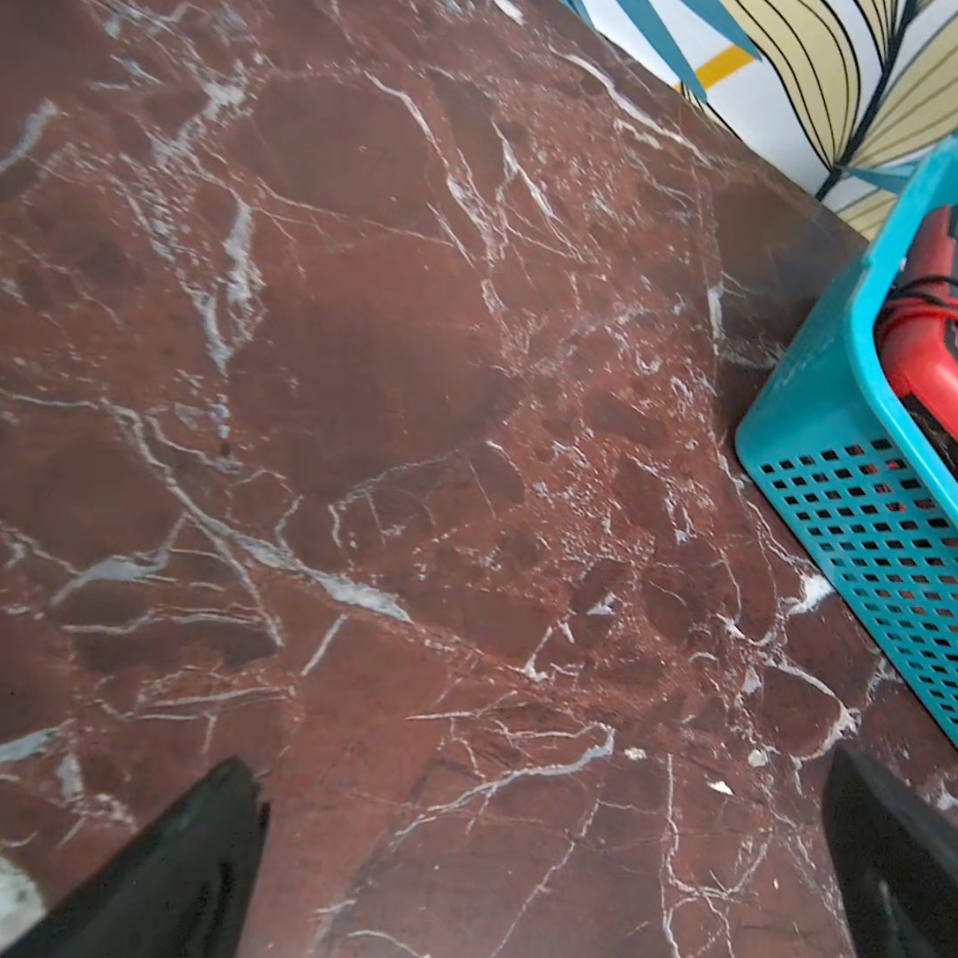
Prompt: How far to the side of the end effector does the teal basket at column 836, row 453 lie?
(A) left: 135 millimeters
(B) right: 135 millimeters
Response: (B) right: 135 millimeters

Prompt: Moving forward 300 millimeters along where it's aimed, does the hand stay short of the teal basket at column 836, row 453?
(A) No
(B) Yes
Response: (A) No

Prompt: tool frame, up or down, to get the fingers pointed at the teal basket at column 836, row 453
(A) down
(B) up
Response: (A) down

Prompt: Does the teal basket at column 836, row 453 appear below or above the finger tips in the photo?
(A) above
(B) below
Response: (A) above

